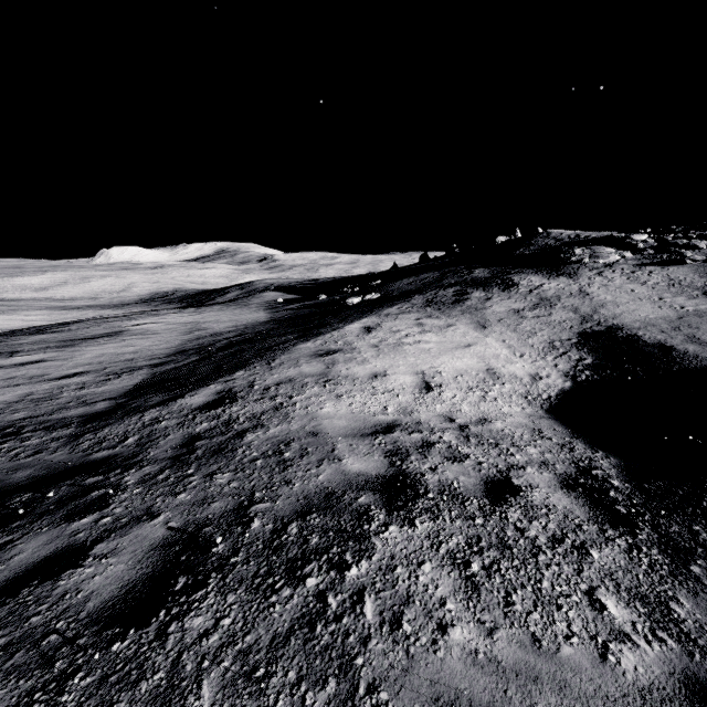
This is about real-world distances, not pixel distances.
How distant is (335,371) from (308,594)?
18.2 ft

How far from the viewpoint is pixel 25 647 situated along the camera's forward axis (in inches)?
83.8

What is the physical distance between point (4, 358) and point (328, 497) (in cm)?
1373

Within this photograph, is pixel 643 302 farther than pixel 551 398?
Yes

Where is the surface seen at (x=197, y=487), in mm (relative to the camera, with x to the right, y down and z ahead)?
(-1680, 1442, 3799)

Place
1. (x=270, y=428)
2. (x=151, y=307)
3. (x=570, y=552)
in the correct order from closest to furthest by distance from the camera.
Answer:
(x=570, y=552) < (x=270, y=428) < (x=151, y=307)

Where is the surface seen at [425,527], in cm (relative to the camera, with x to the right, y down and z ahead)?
(62, 149, 302)

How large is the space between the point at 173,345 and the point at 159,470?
10228mm

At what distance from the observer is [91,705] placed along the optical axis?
5.90 feet

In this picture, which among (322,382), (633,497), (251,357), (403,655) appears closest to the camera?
(403,655)

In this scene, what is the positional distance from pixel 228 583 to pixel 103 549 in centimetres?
128

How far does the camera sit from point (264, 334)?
531 inches

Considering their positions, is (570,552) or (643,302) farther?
(643,302)

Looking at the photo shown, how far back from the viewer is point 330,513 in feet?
10.5

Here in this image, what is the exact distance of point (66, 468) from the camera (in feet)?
14.8

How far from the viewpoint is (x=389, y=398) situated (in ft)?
21.9

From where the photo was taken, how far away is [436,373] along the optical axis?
801 centimetres

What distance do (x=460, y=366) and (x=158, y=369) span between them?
26.7 feet

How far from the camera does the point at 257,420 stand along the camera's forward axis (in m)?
5.70

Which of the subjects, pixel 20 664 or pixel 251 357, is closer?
pixel 20 664

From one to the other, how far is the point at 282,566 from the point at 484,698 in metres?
1.48

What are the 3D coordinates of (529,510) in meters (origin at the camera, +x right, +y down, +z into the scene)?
(1.71, 1.53, 3.43)

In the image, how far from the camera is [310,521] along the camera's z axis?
310 centimetres
